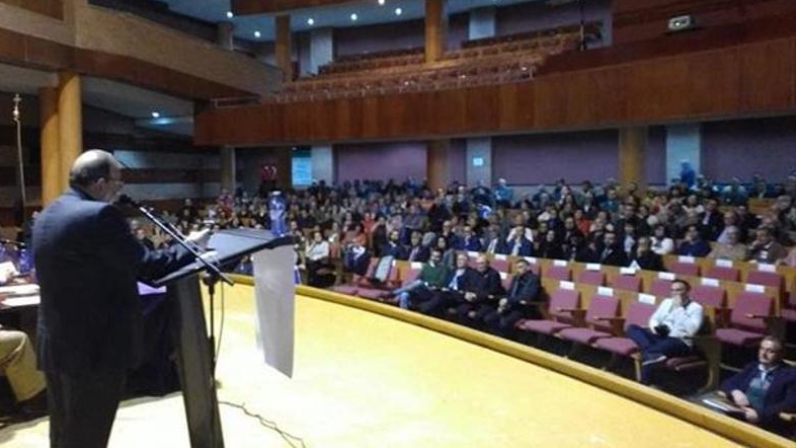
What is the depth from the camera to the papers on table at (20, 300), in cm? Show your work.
Edges: (2, 303), (40, 299)
Physical span across the view ≈ 16.0 cm
Span in the image = √((40 − 2)² + (303 − 299)²) = 38 px
Focal length ≈ 680 px
Depth = focal length × physical span ÷ span in the image = 680 × 16.0 ÷ 38 = 286.3 cm
